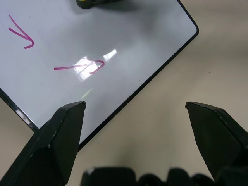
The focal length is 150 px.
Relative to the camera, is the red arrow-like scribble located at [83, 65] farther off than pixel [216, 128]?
yes
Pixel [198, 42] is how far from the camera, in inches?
9.4 inches
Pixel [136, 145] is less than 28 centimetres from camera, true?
yes
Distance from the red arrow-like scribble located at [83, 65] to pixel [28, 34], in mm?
60 millimetres
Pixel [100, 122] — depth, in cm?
16.5 centimetres
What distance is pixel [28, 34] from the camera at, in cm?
15.1 centimetres
